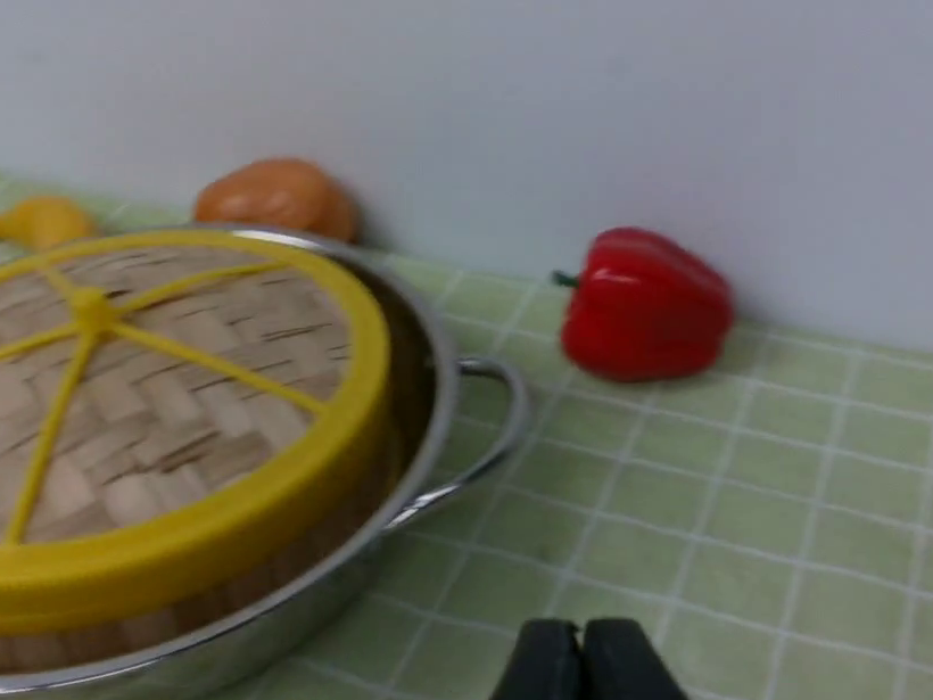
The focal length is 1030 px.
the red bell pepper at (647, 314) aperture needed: 8.2 centimeters
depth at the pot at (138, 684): 33.9 centimeters
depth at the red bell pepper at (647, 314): 49.9 centimeters
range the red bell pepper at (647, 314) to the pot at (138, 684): 27.9 centimeters
